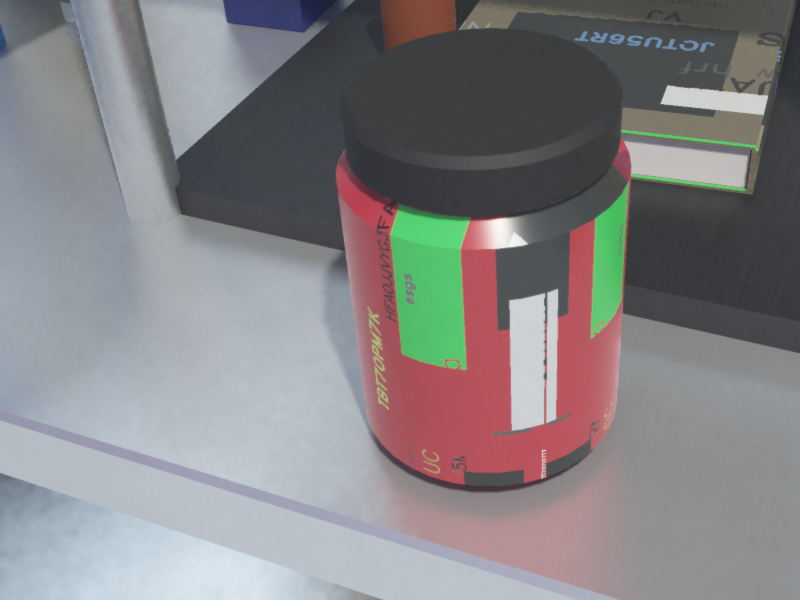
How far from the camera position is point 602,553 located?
273mm

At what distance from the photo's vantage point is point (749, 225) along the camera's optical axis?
0.35 metres

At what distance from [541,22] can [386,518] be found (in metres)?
0.23

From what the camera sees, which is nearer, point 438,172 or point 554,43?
point 438,172

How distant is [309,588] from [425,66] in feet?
2.83

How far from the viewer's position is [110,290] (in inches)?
14.61

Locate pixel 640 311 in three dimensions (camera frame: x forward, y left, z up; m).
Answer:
(0.339, -0.072, -0.003)

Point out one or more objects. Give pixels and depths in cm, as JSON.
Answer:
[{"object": "jar", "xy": [486, 250], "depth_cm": 23.8}]

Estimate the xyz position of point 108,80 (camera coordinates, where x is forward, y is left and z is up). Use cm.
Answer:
(36.4, 9.4, 7.1)

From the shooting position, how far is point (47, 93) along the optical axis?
48.5 centimetres

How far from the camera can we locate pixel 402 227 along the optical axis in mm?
244

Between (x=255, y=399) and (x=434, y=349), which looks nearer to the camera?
(x=434, y=349)

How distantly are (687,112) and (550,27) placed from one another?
8.1 centimetres

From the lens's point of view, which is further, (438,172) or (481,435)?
(481,435)

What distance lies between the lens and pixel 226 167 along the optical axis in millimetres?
405

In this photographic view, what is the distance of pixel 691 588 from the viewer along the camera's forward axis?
26.3 centimetres

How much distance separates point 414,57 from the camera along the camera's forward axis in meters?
0.27

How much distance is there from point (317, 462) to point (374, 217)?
8.5cm
